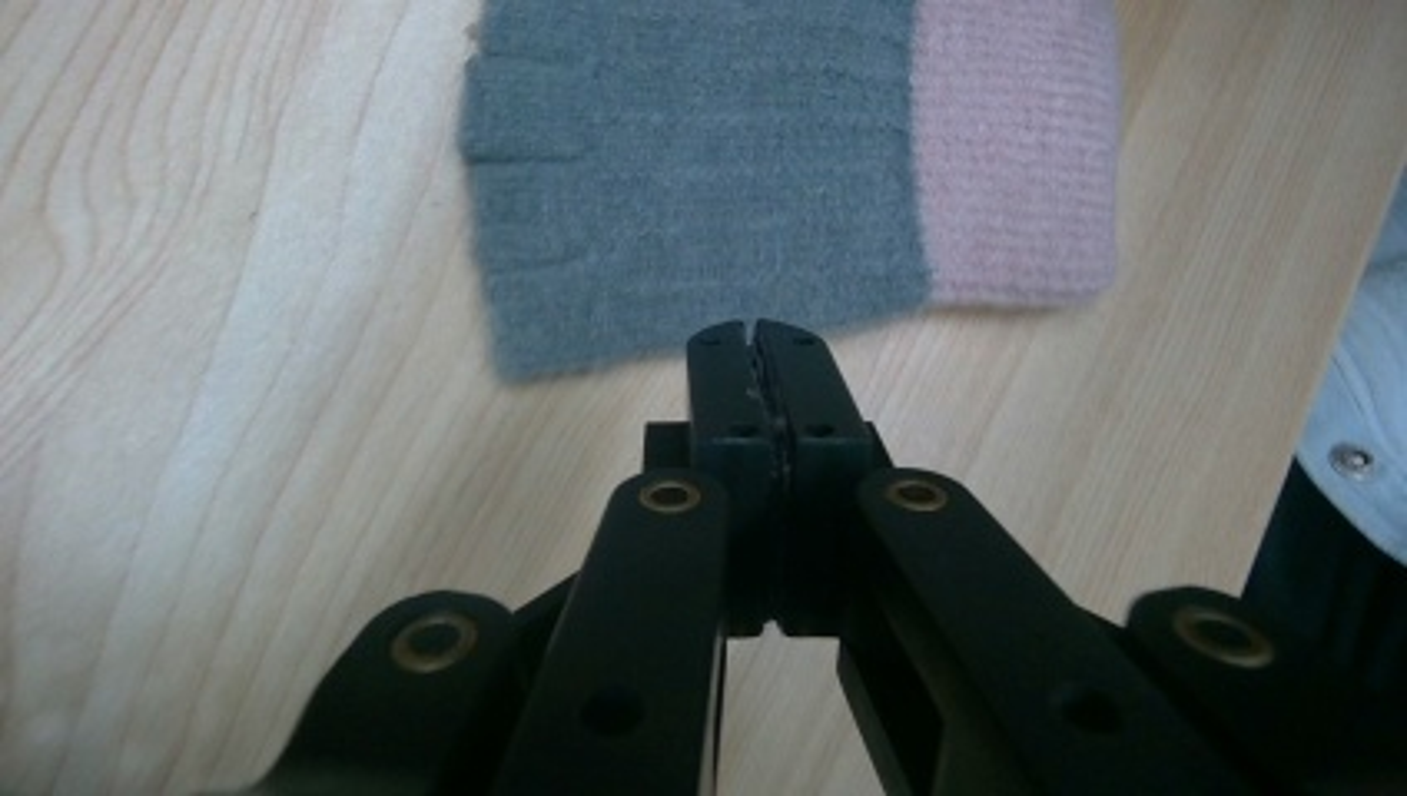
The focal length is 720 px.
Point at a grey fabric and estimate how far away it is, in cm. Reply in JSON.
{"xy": [685, 134], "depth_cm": 16.0}
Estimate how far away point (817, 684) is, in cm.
16.3
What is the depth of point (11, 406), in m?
0.139
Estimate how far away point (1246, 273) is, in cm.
19.4
